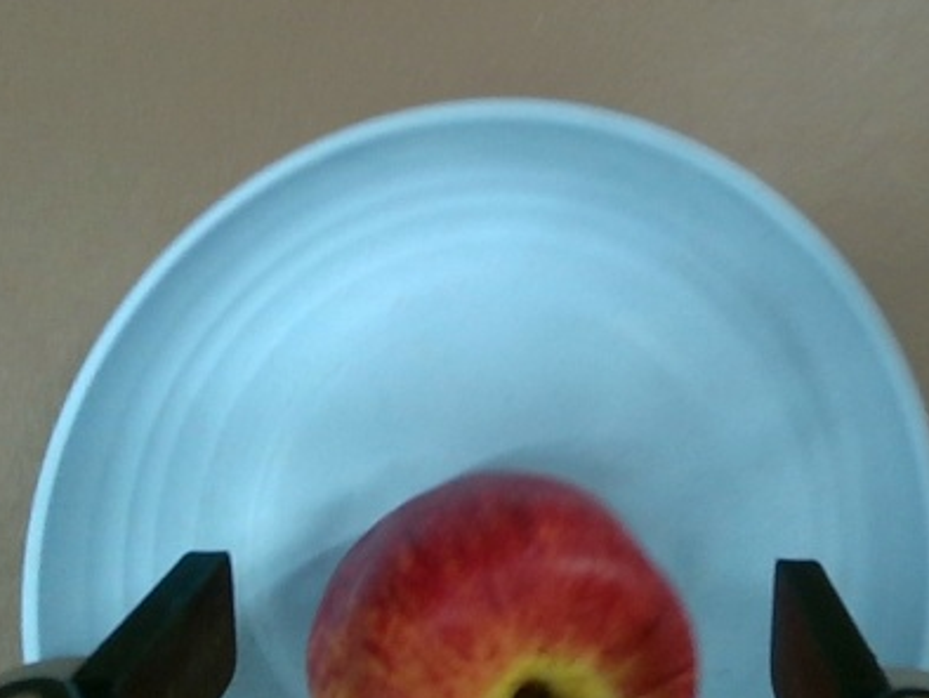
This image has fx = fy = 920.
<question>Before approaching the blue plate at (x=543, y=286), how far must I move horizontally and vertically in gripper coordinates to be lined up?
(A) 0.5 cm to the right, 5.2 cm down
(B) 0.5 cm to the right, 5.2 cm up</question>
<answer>(B)</answer>
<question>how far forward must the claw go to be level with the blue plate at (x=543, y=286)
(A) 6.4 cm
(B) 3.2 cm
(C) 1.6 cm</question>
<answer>(A)</answer>
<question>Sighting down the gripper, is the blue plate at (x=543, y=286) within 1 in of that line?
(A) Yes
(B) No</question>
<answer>(B)</answer>
